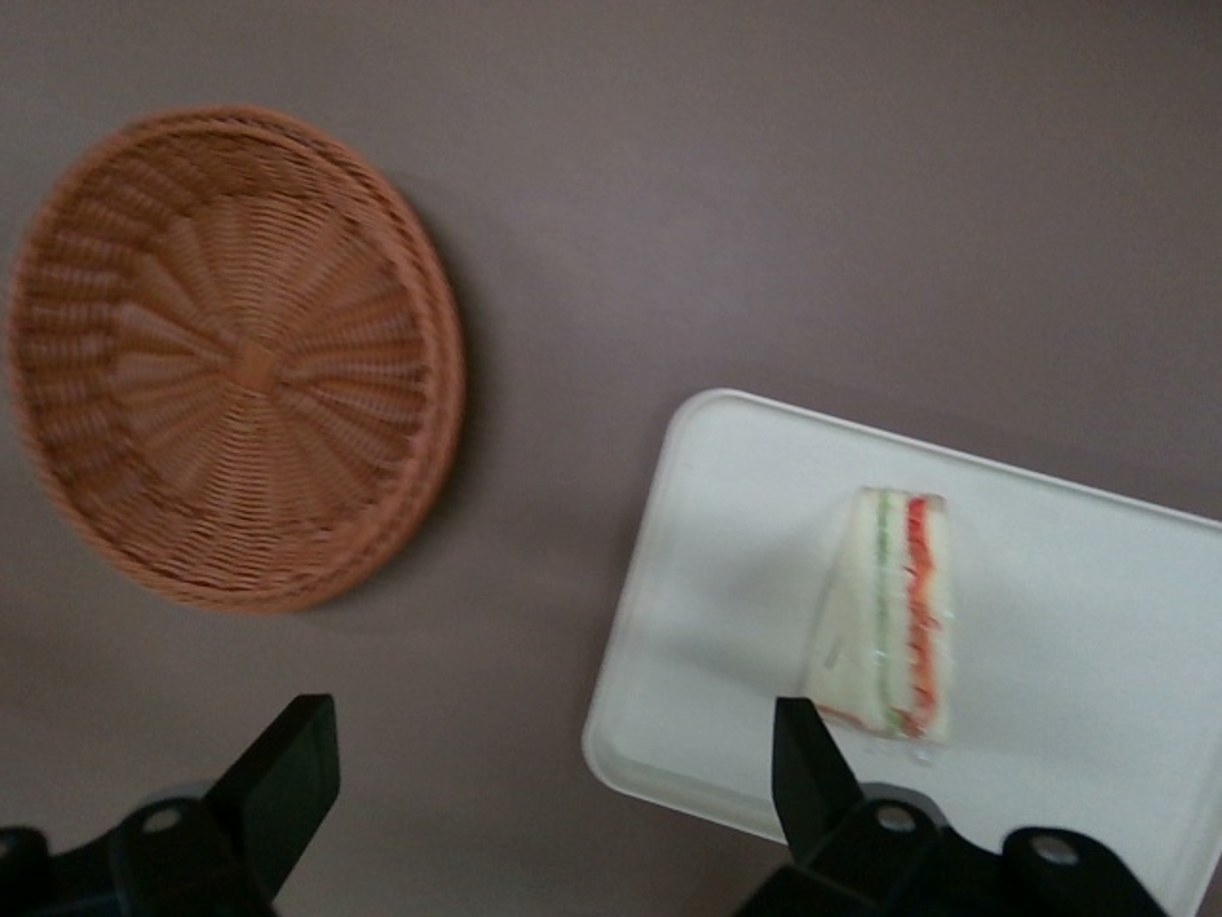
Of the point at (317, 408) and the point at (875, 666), the point at (317, 408) is lower.
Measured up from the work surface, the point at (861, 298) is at 0.000 metres.
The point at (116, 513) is 0.039 metres above the work surface.
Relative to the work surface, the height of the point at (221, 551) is 0.027 metres.
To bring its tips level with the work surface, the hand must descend 0.300 metres.
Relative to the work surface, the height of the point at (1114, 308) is 0.000 metres.
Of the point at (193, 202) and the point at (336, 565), the point at (193, 202) is lower.
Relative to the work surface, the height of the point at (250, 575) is 0.037 metres.
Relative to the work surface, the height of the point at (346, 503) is 0.016 metres.
